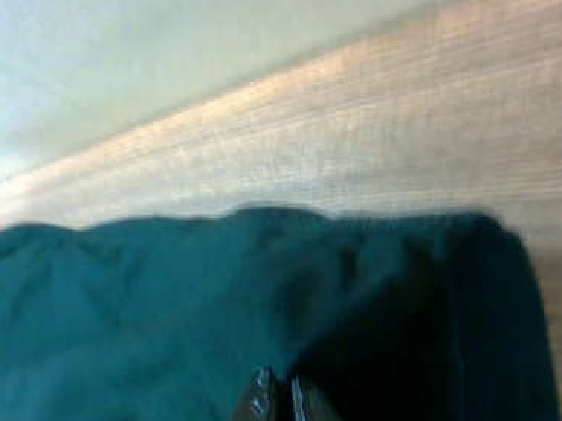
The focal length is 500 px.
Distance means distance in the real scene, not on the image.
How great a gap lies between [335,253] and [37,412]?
207 millimetres

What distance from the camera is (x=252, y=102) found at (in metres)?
0.28

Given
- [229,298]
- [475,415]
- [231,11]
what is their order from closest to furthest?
[475,415] → [229,298] → [231,11]

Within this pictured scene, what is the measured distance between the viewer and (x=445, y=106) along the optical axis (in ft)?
0.64

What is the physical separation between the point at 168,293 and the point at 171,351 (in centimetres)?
3.2

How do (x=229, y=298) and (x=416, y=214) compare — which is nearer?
(x=416, y=214)

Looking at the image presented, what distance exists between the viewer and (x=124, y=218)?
1.039ft

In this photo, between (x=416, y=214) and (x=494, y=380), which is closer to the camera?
(x=494, y=380)

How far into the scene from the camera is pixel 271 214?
0.753 ft

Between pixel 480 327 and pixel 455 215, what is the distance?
0.126ft

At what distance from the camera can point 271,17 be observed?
0.24 meters

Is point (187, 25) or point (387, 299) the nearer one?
point (387, 299)

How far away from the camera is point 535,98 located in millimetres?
171

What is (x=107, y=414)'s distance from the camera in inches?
9.63

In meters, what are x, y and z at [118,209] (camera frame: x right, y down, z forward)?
(-0.108, 0.000, 0.333)

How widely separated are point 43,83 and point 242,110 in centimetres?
14.6

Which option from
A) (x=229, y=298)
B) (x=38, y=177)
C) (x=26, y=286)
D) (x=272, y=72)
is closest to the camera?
(x=229, y=298)

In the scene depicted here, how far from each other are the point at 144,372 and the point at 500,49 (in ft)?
0.69

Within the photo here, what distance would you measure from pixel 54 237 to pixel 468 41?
11.82 inches

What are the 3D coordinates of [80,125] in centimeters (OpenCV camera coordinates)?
(-15.3, -6.5, 38.1)

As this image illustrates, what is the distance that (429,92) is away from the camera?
0.20m

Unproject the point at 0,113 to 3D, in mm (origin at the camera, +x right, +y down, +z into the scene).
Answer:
(-213, -74, 381)

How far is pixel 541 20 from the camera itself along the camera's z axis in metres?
0.18
